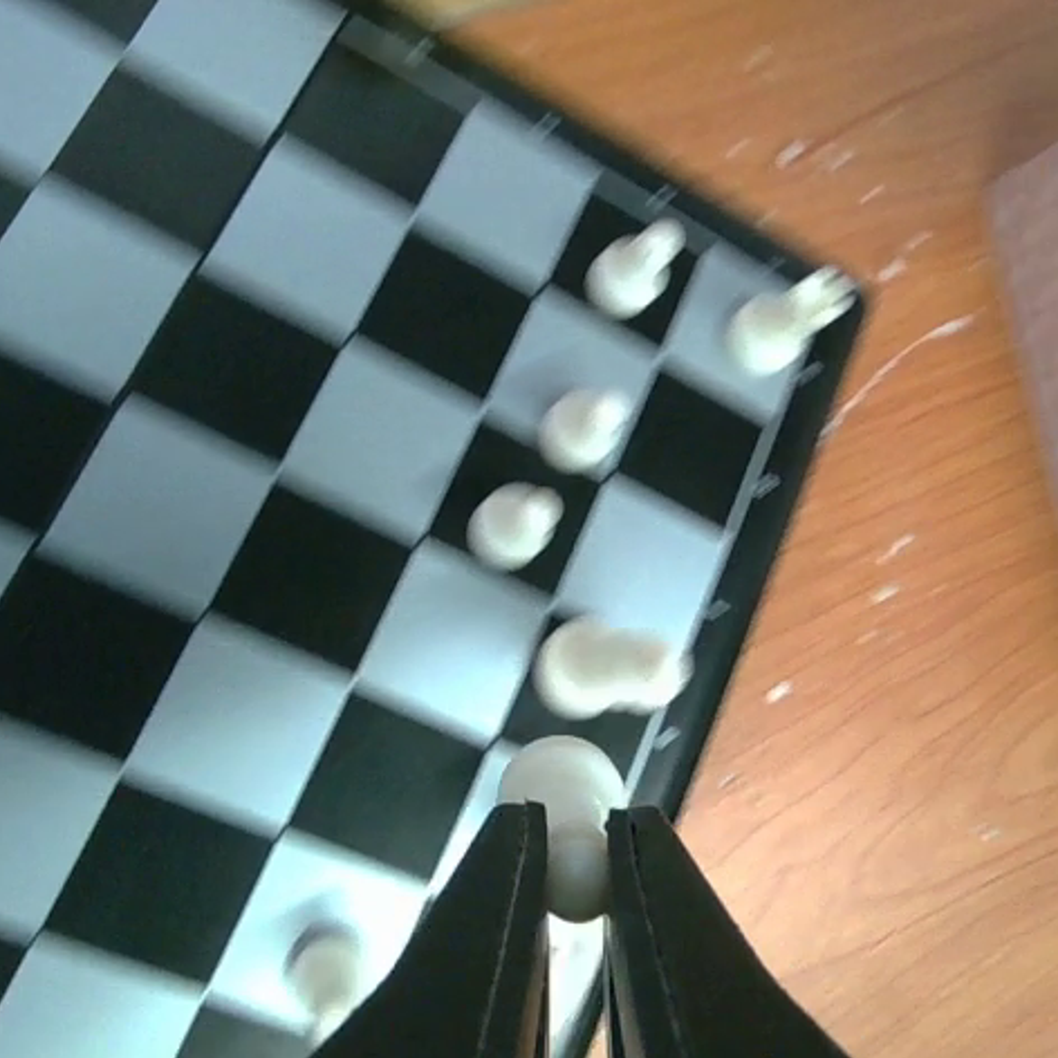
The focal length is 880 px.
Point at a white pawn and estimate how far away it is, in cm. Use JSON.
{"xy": [626, 279], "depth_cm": 19.4}
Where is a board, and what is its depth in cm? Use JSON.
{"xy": [223, 308], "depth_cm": 17.6}
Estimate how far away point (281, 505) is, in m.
0.175
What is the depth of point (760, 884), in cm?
21.7
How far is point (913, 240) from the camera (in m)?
0.249
